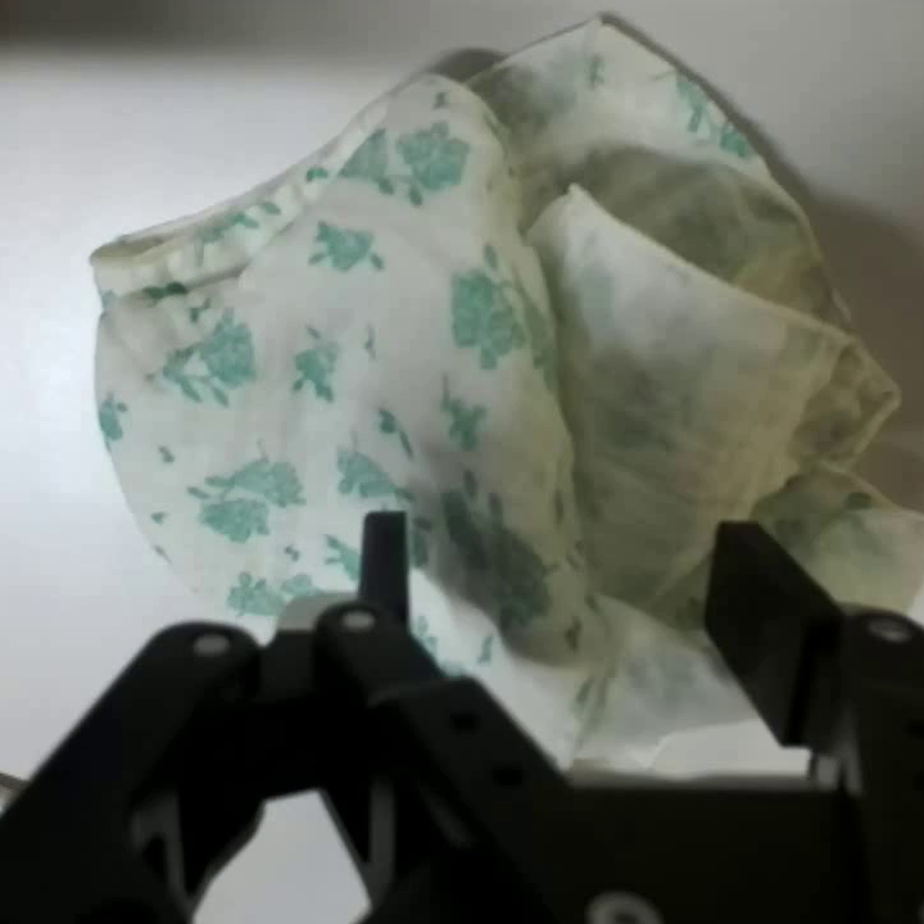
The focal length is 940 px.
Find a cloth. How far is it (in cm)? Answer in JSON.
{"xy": [494, 331], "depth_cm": 15.7}
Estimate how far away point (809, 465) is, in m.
0.200
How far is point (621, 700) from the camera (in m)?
0.186
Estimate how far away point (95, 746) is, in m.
0.098
